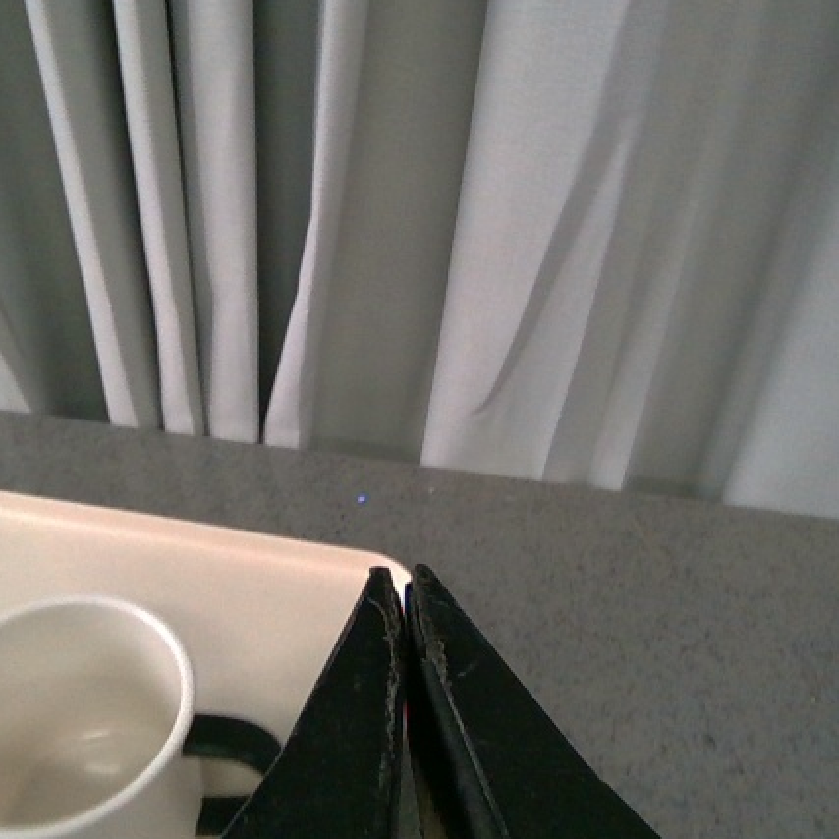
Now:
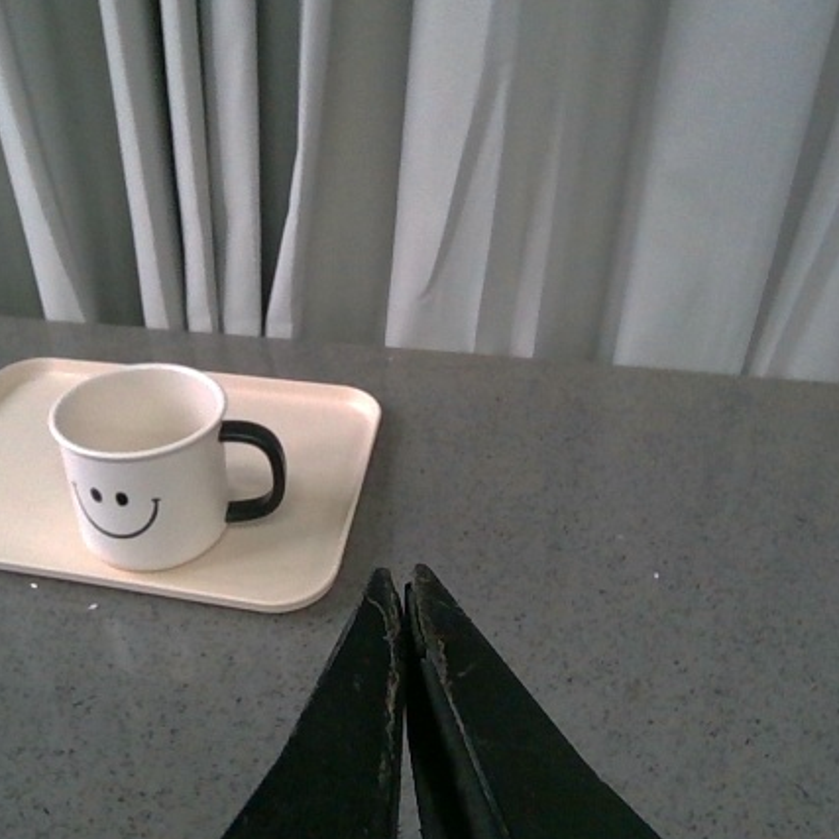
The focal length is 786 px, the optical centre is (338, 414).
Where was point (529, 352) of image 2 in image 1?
[617, 484]
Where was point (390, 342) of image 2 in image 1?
[428, 461]
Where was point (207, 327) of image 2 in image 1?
[188, 428]
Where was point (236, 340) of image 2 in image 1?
[226, 449]
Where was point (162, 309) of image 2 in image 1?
[129, 403]
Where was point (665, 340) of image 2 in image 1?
[806, 480]
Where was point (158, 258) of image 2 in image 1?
[121, 345]
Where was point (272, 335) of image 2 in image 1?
[272, 442]
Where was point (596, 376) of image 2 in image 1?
[707, 516]
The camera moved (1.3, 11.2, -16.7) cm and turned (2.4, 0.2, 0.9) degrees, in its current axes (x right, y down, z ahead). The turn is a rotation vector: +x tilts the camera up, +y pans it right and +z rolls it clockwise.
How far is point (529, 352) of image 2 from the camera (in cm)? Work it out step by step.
Same point in image 1: (617, 484)
Lens distortion: small
With the camera's turn undone = (617, 484) rotated by (-2.4, -0.2, -0.9) degrees = (616, 513)
Parallax in y = 513 - 352 = 161 px
Pixels from centre = 513 - 414 = 99 px
Depth = (focal length × move down - pixels from centre × move ahead) / parallax = (786 × 11.2 - 99 × (-16.7)) / 161 = (8803.2 - (-1653.3)) / 161 = 10456.5 / 161 = 64.9 cm
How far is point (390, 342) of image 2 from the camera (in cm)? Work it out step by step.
Same point in image 1: (428, 461)
Lens distortion: small
With the camera's turn undone = (428, 461) rotated by (-2.4, -0.2, -0.9) degrees = (427, 493)
Parallax in y = 493 - 342 = 151 px
Pixels from centre = 493 - 414 = 79 px
Depth = (focal length × move down - pixels from centre × move ahead) / parallax = (786 × 11.2 - 79 × (-16.7)) / 151 = (8803.2 - (-1319.3)) / 151 = 10122.5 / 151 = 67.0 cm
